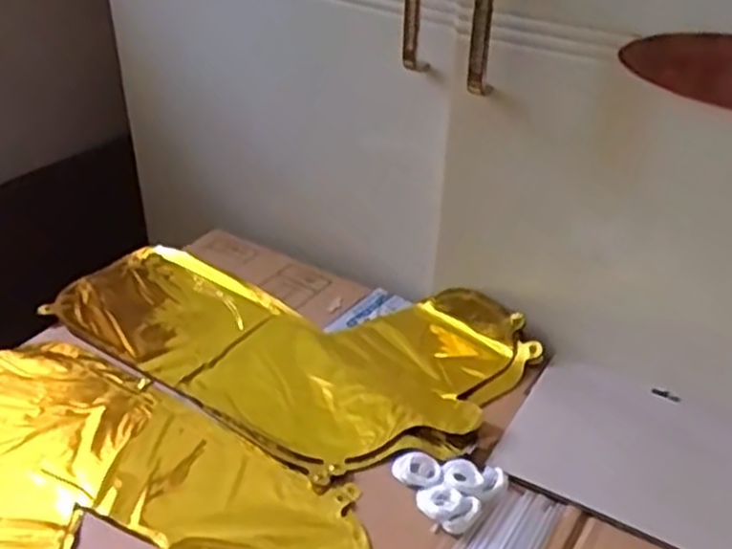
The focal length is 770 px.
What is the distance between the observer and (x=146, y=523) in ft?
1.716

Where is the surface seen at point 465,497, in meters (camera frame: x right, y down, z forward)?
(0.069, 0.155, 0.535)

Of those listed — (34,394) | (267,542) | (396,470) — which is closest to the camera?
(267,542)

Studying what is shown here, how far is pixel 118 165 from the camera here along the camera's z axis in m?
1.055

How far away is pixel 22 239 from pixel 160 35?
12.77 inches

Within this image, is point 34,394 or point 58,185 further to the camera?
point 58,185

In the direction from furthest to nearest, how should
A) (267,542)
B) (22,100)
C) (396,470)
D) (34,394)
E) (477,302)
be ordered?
(22,100), (477,302), (34,394), (396,470), (267,542)

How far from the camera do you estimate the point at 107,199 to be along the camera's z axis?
105.0cm

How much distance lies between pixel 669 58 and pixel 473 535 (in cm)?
35.3

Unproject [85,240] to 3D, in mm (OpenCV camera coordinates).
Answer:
(-383, -46, 1051)

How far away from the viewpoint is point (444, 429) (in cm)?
59.7

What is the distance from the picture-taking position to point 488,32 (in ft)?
1.907

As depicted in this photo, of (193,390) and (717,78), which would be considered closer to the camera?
(717,78)

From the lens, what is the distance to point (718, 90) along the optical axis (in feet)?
1.733

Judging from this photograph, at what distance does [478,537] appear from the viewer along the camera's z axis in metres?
0.520

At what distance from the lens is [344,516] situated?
1.747ft

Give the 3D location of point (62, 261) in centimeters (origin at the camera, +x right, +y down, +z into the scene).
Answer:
(-41.7, -1.8, 105.9)

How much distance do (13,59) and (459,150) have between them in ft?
2.328

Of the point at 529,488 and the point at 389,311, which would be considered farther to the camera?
the point at 389,311

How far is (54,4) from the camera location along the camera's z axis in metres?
1.031

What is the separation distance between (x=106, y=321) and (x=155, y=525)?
25.5cm

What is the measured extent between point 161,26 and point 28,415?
0.583 metres

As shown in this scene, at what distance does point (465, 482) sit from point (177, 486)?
205mm
